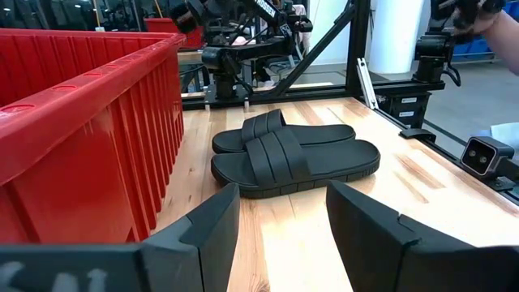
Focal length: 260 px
I want to know the distance between the gripper fingertips and the black open-toe slide near [281, 167].
a. 0.072m
b. 0.253m
c. 0.167m
d. 0.110m

b.

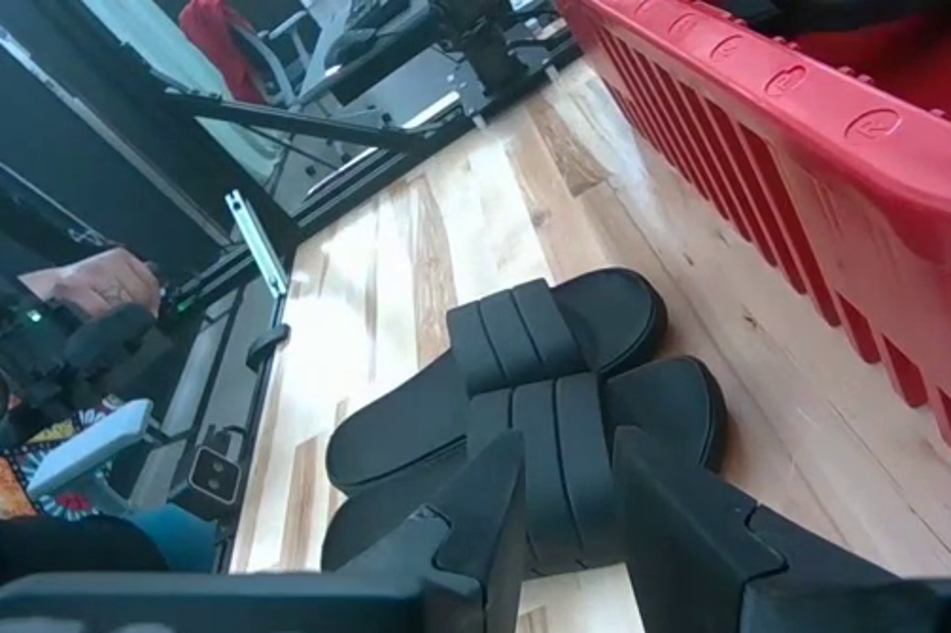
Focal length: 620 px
I want to know the distance between the gripper fingertips and the black open-toe slide near [534, 333].
a. 0.129m
b. 0.274m

b.

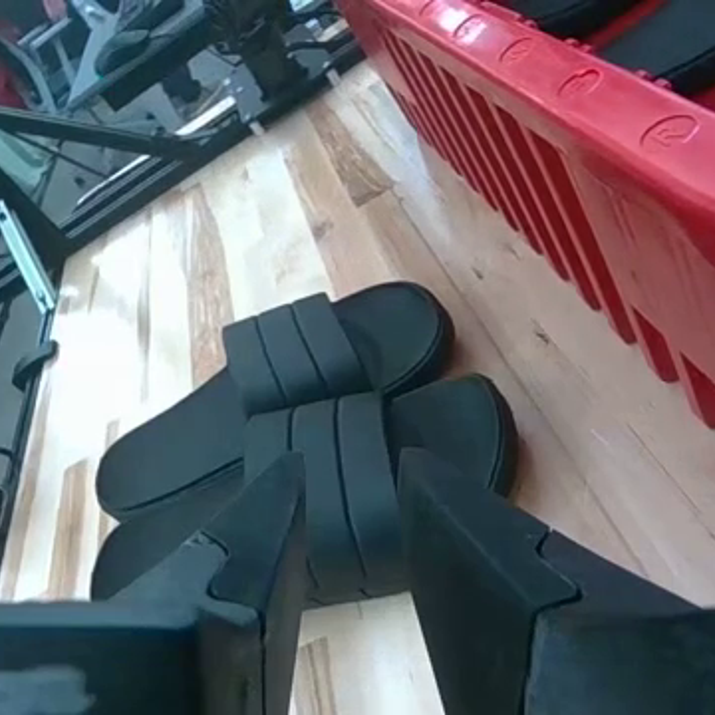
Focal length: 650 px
I want to know the distance between the gripper fingertips and the black open-toe slide near [318, 350].
a. 0.273m
b. 0.721m
c. 0.444m

a.

